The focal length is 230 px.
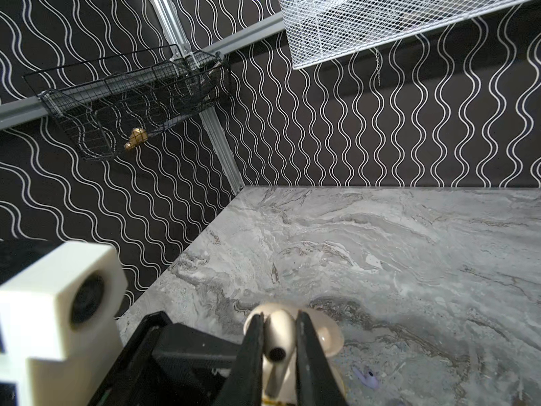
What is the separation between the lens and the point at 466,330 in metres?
0.279

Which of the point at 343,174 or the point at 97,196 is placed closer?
the point at 97,196

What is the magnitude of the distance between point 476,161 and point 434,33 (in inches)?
10.14

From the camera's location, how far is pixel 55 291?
3.16 inches

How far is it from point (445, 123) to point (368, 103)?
6.40 inches

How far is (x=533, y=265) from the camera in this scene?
1.018 feet

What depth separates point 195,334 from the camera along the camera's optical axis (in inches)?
5.50

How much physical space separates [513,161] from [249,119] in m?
0.636

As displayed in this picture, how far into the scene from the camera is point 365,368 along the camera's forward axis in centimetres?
28.5

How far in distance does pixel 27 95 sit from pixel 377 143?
28.07 inches

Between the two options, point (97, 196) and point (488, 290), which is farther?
point (97, 196)

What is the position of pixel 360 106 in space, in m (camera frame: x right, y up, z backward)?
(0.214, 0.215, -0.521)

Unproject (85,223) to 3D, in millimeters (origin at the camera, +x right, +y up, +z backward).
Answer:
(-391, -39, -498)

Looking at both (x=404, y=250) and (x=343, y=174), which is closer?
(x=404, y=250)

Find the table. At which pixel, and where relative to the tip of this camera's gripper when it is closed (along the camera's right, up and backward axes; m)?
(423, 246), offset (0.270, -0.024, -0.296)

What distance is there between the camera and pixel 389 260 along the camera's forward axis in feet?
1.288

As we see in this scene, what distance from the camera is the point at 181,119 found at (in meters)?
0.601

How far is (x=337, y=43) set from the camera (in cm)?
36.3
